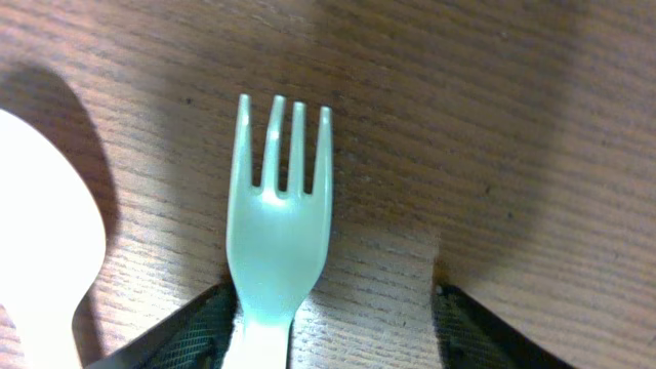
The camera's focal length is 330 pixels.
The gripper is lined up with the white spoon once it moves 6.9 centimeters to the left and 2.8 centimeters up.
